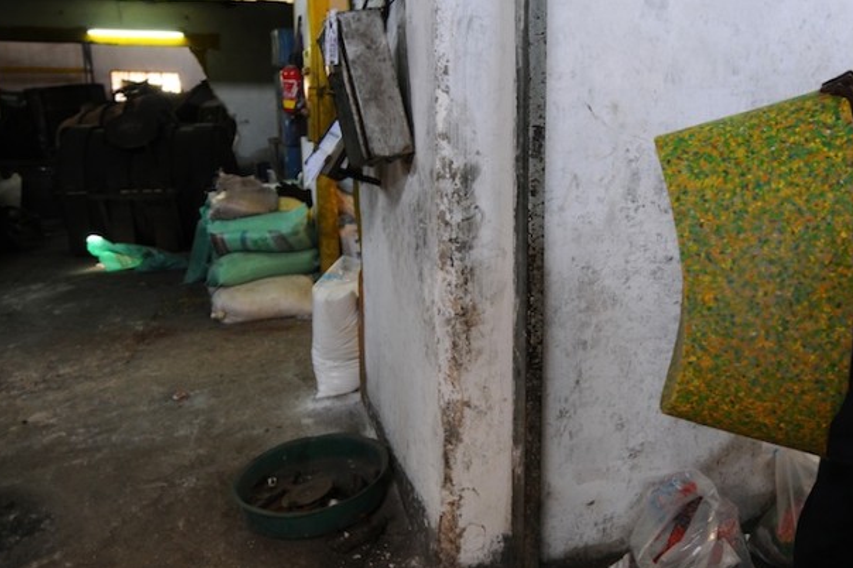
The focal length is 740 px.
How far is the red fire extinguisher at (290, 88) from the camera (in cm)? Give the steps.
Opposite edges: (290, 64), (293, 112)
Physical size ~ 30.5 cm
Apparent size = sqrt((293 - 290)**2 + (112 - 64)**2) = 48 px
Depth = focal length * physical size / apparent size = 740 * 30.5 / 48 = 470.2 cm
